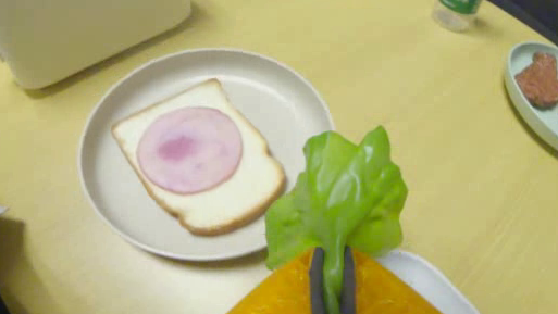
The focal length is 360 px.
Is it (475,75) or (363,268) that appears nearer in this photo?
(363,268)

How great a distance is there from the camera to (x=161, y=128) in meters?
0.27

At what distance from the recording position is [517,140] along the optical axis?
1.018 ft

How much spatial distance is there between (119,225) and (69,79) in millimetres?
216

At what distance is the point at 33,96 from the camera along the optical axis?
0.32m

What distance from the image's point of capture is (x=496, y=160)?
0.977ft

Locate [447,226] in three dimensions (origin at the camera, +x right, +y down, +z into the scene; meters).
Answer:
(0.134, 0.069, 0.263)

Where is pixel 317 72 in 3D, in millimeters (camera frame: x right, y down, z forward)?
(38, -100, 357)

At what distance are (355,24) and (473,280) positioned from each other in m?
0.35

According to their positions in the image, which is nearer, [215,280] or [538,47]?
[215,280]

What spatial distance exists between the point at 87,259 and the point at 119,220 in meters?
0.05

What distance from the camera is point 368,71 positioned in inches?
14.22

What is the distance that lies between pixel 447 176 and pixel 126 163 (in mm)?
272

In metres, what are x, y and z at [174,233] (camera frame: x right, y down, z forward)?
(-0.075, 0.063, 0.242)

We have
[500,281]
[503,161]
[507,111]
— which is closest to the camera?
[500,281]

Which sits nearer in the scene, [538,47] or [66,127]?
[66,127]

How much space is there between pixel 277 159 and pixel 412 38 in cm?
26.3

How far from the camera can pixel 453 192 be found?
28.1 centimetres

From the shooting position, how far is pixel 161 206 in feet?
0.80

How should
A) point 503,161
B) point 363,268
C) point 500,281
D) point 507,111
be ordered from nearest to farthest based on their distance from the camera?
point 363,268, point 500,281, point 503,161, point 507,111

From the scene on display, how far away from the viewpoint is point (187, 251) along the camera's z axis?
233 mm

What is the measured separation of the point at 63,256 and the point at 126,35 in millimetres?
257

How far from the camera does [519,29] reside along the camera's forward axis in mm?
431
